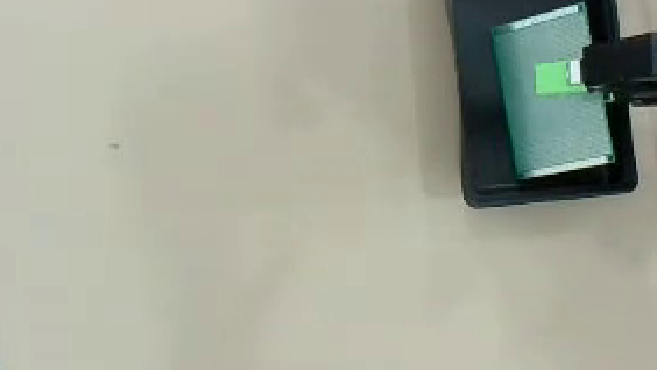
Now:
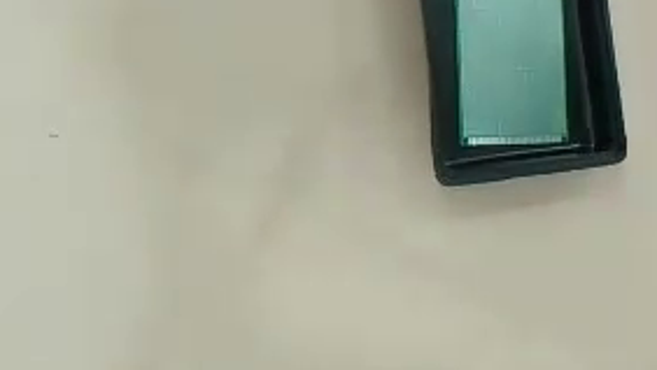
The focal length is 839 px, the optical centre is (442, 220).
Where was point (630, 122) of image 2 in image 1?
[641, 158]
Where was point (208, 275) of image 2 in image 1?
[250, 284]
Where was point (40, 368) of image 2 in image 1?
[85, 365]
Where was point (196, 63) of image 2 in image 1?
[248, 89]
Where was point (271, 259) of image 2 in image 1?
[309, 272]
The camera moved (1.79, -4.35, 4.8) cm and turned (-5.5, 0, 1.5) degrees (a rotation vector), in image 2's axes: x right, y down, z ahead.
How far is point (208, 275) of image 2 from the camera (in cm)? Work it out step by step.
Same point in image 1: (250, 284)
Lens distortion: too large to triangulate
Depth by eye: about 54.3 cm
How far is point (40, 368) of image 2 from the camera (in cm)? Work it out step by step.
Same point in image 1: (85, 365)
Lens distortion: too large to triangulate
Depth by eye: about 51.9 cm
